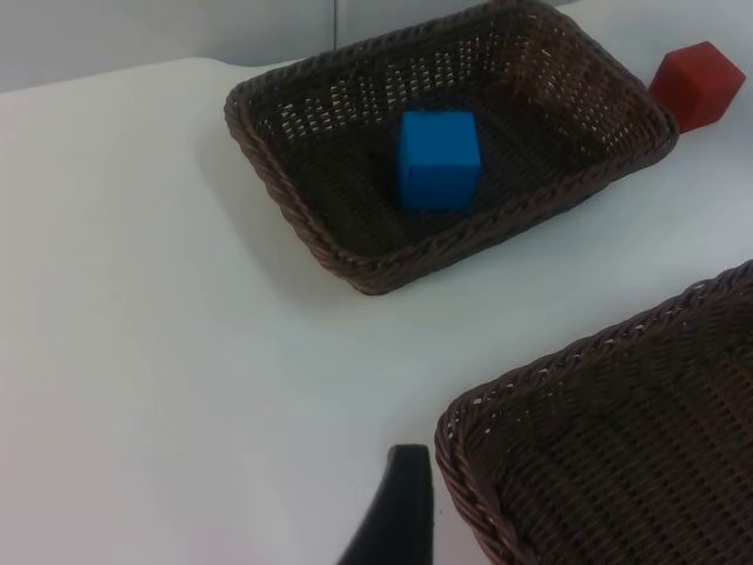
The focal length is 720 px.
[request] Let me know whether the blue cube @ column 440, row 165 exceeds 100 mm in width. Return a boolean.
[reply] False
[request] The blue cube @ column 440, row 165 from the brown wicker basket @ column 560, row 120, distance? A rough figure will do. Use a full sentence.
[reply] Going straight from the blue cube @ column 440, row 165 to the brown wicker basket @ column 560, row 120 covers 158 mm.
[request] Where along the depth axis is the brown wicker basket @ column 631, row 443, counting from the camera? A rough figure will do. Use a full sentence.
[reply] The brown wicker basket @ column 631, row 443 appears at a camera distance of 448 mm.
